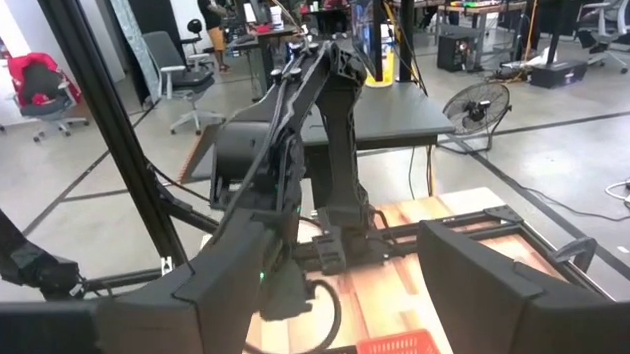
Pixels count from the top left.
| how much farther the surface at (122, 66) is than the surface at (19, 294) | 3.19 m. |
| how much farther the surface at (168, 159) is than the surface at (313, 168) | 2.40 m. |
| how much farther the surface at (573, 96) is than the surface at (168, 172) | 0.51 m. |
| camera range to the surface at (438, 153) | 2.82 m. |
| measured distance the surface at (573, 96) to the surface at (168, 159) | 4.36 m. |
